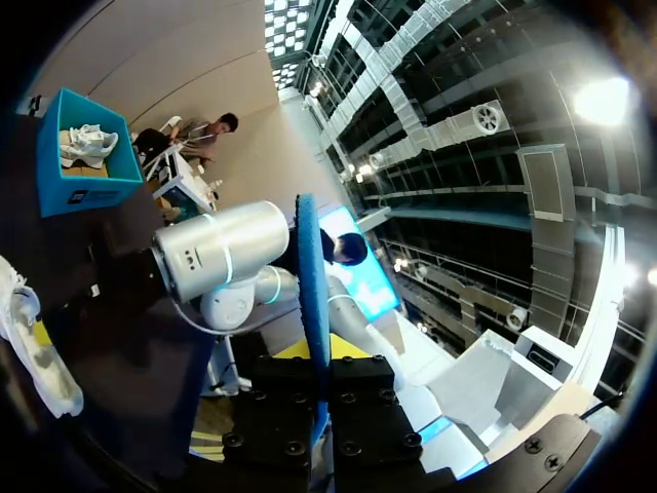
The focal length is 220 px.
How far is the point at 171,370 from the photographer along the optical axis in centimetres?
43.4

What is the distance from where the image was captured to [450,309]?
192.16 inches

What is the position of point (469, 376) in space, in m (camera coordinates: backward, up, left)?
(-1.477, -1.185, -1.364)

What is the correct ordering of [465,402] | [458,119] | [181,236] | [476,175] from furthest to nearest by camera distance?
[476,175] → [458,119] → [465,402] → [181,236]

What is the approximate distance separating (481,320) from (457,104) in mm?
4487

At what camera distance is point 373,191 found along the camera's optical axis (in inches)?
247.98

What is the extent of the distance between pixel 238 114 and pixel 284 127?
606mm

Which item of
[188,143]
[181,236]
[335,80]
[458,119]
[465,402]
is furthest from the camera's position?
[335,80]

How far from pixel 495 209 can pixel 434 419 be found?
3.969m

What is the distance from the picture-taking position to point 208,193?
173.7cm

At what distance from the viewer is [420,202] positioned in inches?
190.69

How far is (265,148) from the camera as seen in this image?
211.7cm

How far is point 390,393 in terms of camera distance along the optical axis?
70 mm

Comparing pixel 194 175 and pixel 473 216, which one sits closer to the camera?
pixel 194 175

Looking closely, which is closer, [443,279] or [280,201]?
[280,201]

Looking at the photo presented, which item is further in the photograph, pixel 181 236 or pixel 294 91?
pixel 294 91

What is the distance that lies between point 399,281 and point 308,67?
729.2 cm

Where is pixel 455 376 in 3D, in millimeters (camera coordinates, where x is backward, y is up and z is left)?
(-1569, -1202, -1245)

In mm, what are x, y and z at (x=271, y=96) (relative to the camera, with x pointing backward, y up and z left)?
(-2011, 1824, 640)

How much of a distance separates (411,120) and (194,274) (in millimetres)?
4254

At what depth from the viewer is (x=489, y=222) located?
288.7 centimetres

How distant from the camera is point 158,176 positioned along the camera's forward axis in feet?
4.112

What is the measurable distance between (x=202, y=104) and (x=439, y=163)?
14.144 feet
